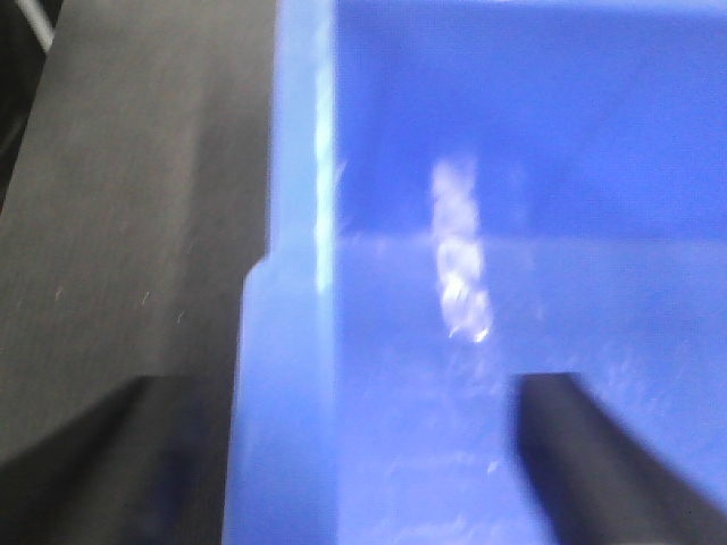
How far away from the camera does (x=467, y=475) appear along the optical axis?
0.287 metres

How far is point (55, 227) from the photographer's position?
0.334 meters

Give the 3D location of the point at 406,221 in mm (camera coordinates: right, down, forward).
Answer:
(32, -15, 329)

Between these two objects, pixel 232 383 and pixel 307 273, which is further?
pixel 232 383

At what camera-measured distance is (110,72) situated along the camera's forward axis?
1.283 ft

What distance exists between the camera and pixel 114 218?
340 mm

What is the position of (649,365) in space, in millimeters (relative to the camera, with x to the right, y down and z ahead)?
(168, 67, 319)

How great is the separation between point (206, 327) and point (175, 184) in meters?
0.098

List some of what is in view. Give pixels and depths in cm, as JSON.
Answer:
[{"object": "belt", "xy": [126, 227], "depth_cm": 33.7}]

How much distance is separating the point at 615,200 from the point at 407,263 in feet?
0.399

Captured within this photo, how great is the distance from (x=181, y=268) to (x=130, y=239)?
0.037m

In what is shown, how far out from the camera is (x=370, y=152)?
0.273 metres

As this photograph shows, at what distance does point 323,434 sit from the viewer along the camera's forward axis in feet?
0.375

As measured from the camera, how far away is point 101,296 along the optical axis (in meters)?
0.316

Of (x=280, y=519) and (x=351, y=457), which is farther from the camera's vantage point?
(x=351, y=457)

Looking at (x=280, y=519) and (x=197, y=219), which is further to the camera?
(x=197, y=219)

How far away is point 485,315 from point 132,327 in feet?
0.652

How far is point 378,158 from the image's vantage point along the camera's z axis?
0.909 ft
